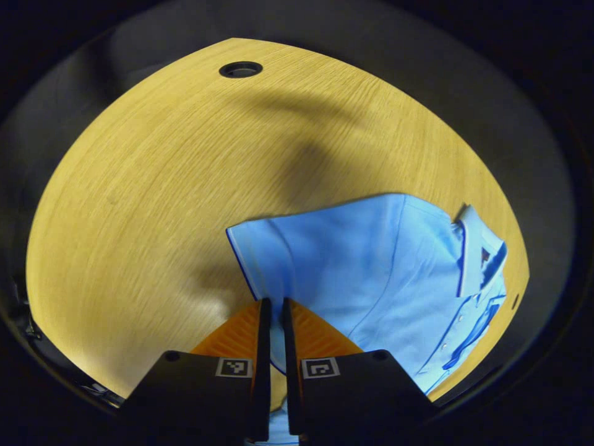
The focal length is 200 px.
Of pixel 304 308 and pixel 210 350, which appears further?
pixel 304 308

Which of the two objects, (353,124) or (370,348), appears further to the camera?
(353,124)

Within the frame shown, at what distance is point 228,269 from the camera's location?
0.446 feet

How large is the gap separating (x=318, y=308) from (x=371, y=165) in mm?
150

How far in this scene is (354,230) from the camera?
0.15 metres

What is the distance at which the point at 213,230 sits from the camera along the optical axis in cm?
13.8

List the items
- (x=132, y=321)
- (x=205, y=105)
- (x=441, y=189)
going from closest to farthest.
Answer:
1. (x=132, y=321)
2. (x=205, y=105)
3. (x=441, y=189)

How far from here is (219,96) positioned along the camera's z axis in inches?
6.26

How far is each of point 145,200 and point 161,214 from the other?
0.93 inches

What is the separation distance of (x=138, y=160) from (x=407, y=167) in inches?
10.67

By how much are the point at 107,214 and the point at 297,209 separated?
0.583 ft

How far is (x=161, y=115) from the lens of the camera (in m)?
0.14

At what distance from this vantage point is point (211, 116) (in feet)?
0.51

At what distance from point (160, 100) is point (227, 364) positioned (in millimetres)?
280

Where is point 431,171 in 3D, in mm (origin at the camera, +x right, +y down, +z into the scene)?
(162, -69, 188)

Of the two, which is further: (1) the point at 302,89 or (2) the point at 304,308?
(1) the point at 302,89

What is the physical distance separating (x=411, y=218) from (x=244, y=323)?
16.8 cm

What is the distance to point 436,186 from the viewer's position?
0.610ft

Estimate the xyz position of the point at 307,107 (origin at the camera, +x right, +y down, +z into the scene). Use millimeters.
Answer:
(15, -135, 173)

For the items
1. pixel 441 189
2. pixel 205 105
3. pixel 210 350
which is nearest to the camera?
pixel 210 350

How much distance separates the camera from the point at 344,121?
0.18m

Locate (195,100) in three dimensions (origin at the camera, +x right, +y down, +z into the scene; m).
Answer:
(-0.104, -0.152, 0.154)

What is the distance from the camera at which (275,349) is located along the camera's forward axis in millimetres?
122
